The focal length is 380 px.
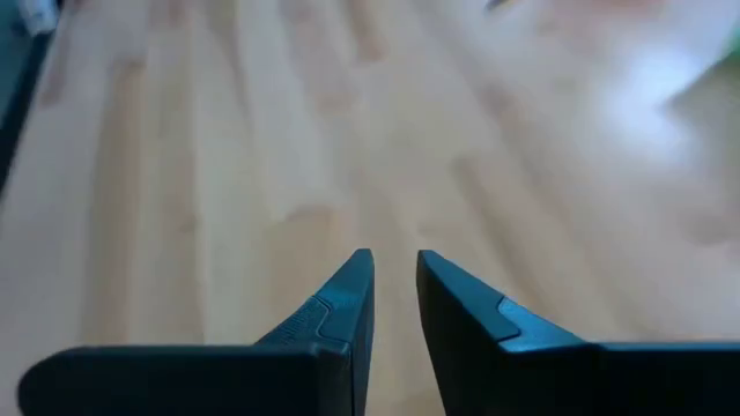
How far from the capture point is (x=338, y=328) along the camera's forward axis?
6.3cm

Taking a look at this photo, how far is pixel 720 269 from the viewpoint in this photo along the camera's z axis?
20.9 centimetres

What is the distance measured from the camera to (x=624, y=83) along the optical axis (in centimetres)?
29.1

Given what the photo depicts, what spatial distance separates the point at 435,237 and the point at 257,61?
229 mm

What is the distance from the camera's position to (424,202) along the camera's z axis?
246 millimetres

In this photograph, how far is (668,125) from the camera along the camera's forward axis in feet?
0.87

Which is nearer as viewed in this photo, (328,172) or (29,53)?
(328,172)

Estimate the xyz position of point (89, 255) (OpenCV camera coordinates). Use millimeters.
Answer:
(-180, 31, 241)

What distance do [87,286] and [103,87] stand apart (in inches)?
7.78

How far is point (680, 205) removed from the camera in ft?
0.76

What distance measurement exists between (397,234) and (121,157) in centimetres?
21.9

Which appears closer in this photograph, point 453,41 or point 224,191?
point 224,191

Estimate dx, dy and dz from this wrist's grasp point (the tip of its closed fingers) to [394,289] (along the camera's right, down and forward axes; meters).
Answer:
(0.004, 0.028, 0.107)

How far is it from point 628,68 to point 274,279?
314 millimetres

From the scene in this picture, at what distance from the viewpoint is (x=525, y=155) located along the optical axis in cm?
26.0

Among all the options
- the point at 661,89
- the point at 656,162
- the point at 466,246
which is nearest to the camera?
the point at 466,246

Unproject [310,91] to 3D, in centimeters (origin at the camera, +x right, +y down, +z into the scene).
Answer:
(-4.8, -9.4, 31.0)

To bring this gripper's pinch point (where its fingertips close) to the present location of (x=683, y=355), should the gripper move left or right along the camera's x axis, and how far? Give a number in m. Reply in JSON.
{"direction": "right", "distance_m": 0.020}

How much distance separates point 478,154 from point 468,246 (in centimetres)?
7.3

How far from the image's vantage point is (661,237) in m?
0.22

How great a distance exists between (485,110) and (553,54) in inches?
3.55

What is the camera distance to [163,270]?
0.23 metres

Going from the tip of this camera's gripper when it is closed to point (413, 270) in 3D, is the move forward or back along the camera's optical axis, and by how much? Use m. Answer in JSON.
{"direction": "forward", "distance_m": 0.112}

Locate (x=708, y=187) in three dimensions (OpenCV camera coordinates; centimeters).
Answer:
(21.4, -1.2, 23.7)

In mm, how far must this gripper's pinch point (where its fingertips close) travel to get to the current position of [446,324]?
28

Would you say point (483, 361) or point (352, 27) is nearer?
point (483, 361)

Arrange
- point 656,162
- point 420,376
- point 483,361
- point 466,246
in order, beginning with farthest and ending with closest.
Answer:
point 656,162 > point 466,246 > point 420,376 > point 483,361
